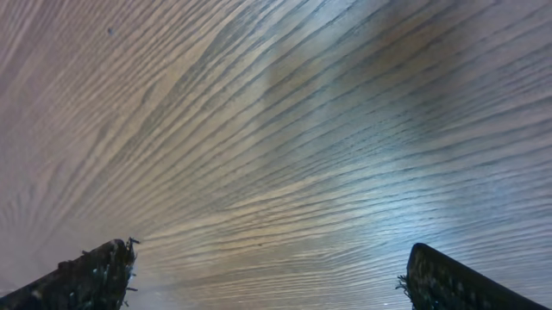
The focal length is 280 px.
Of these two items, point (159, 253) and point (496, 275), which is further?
point (159, 253)

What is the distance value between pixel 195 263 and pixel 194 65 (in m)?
0.218

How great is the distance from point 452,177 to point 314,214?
10.0 cm

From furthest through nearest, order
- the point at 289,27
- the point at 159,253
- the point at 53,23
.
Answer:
1. the point at 159,253
2. the point at 53,23
3. the point at 289,27

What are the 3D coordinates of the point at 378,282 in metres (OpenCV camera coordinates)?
(0.089, 0.110, 0.237)

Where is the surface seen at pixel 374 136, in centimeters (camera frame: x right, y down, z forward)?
(6.5, -1.1, 18.0)

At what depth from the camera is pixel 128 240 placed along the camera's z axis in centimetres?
33.2

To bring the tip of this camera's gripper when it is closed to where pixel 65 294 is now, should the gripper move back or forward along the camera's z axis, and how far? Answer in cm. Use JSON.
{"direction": "back", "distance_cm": 3.0}

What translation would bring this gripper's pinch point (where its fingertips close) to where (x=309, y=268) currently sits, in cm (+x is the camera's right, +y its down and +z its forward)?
(3.3, 7.0, 16.0)

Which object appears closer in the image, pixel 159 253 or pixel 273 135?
pixel 273 135

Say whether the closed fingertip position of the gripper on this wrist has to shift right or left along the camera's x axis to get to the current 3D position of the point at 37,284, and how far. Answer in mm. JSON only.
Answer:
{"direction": "left", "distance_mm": 52}

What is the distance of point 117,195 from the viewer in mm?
297

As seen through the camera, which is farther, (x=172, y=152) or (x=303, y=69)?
(x=172, y=152)

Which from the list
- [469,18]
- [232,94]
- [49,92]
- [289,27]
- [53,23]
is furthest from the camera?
[49,92]

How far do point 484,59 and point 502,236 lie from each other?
0.119 m

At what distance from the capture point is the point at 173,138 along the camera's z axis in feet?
0.768

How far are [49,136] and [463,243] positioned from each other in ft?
1.263

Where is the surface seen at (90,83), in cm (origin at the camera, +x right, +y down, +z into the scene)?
(-15.5, -6.0, 23.5)

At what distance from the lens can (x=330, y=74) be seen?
0.559ft

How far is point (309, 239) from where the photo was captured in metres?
0.239

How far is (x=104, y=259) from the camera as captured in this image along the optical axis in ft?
0.258

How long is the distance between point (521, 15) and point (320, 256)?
206 mm

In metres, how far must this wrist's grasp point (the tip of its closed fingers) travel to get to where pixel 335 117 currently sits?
0.112

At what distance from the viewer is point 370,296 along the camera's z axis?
0.813ft

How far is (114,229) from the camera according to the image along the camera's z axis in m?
0.331

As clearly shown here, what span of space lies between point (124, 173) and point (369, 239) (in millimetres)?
235

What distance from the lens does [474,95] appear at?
15.1cm
